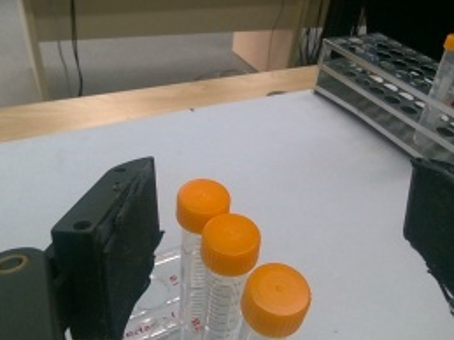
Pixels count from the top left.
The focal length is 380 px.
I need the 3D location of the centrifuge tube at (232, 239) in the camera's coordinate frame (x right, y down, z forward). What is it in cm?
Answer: (-0.4, 2.1, 13.1)
